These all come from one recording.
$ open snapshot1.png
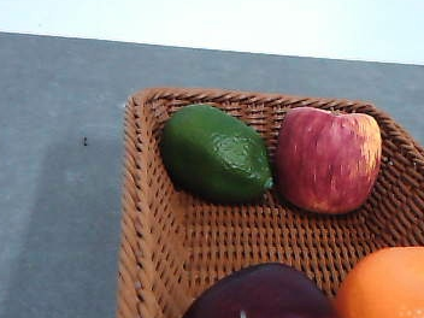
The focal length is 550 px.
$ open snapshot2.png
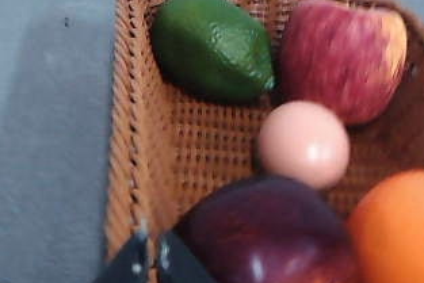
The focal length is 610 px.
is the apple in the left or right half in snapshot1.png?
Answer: right
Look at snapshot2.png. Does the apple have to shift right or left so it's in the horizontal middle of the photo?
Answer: left
